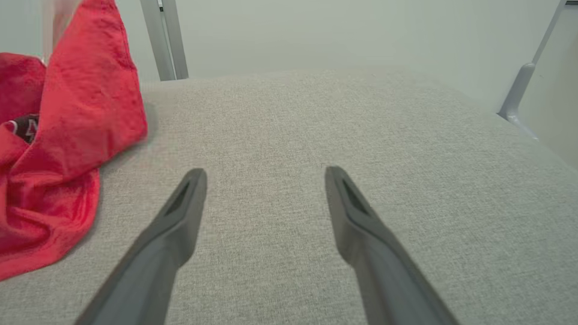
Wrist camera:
[INFO] camera-to-spot at pixel (x=82, y=251) distance: 18.5 centimeters.
[INFO] additional distance the spot at pixel (x=271, y=18) beyond the spot at pixel (x=263, y=114): 31.3 centimeters.
[INFO] range offset the spot at pixel (x=362, y=115) behind the spot at pixel (x=245, y=199): 11.2 centimeters.
[INFO] the spot at pixel (x=163, y=224) camera depth: 8.0 centimeters.
[INFO] depth reading for the spot at pixel (x=152, y=161): 25.4 centimeters.
